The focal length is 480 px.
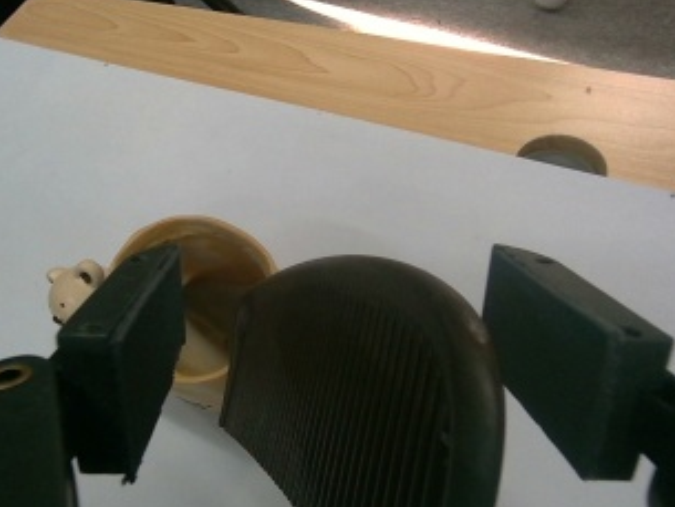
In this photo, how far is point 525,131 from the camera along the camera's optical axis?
0.316 m

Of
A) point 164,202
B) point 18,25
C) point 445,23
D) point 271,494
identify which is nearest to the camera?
point 271,494

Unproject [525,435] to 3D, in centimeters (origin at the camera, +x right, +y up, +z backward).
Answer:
(8.1, -7.9, -21.6)

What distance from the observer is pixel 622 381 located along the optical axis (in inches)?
2.87

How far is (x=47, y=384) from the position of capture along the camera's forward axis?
60mm

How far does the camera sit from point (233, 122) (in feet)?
1.079

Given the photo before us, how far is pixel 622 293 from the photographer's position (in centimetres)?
24.0

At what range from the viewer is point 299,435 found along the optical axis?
0.098m

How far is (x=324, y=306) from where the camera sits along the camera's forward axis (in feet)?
0.336

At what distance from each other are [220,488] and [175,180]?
19.1cm

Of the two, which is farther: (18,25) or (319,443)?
(18,25)

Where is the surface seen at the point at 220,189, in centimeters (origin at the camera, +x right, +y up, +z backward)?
(-7.6, 4.1, -30.3)

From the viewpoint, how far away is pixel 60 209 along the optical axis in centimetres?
31.5

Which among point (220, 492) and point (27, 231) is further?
point (27, 231)

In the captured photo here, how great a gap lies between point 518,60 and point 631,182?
0.127 metres

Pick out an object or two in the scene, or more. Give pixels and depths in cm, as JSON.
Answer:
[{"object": "cup", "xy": [209, 249], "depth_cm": 21.8}, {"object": "wooden strip", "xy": [441, 80], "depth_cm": 34.7}]

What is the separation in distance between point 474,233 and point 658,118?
144 millimetres

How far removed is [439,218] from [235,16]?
0.919 feet
